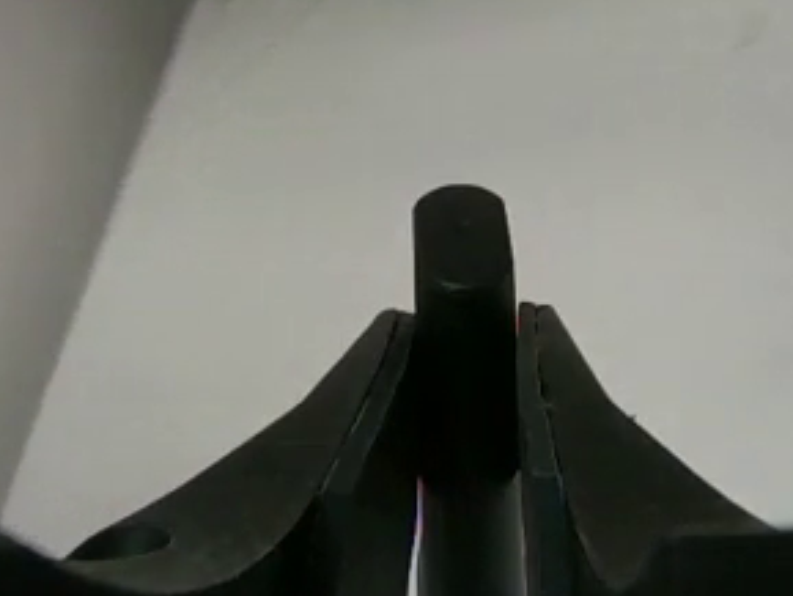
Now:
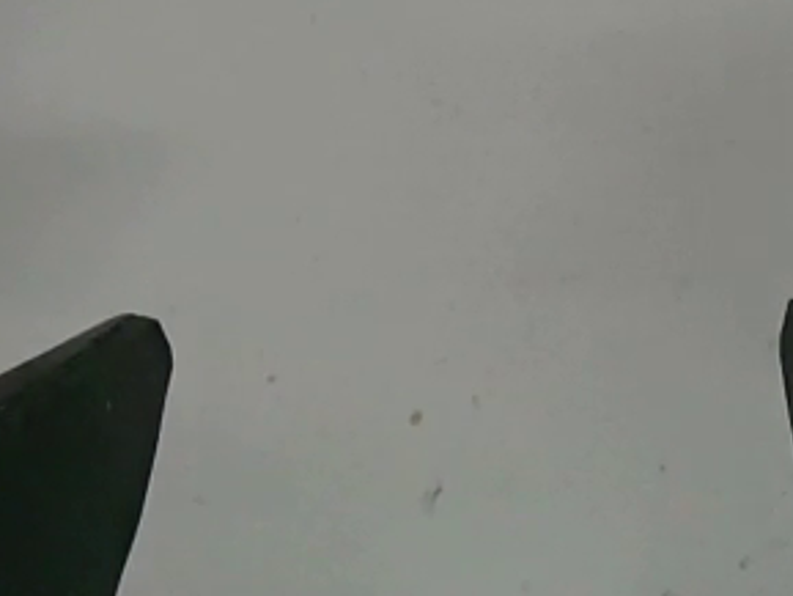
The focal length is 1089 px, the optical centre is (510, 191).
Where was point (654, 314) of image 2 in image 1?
out of view
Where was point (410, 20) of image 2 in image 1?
hidden
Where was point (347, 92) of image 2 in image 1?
hidden
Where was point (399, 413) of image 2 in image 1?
out of view
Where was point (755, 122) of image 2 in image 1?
out of view
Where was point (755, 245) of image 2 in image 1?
out of view
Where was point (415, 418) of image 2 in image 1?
out of view
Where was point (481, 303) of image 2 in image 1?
out of view
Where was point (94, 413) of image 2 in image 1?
on the gripper
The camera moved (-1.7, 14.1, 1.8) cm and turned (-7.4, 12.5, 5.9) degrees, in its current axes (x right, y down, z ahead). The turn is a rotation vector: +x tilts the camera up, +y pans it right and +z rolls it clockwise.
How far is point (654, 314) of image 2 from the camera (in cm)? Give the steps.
Same point in image 1: out of view, so can't triangulate
Estimated depth ≈ 34.1 cm
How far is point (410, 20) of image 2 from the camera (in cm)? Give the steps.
Same point in image 1: hidden, so can't triangulate
Estimated depth ≈ 42.4 cm
